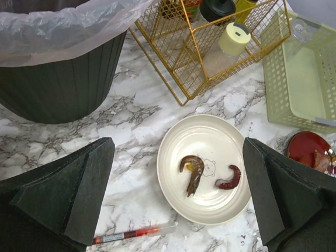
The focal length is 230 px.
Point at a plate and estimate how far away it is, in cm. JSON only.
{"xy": [204, 204], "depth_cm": 41.5}
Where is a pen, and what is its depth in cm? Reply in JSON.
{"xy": [131, 234], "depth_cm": 35.3}
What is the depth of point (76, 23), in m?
0.148
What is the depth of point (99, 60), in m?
0.246
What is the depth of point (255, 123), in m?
0.522
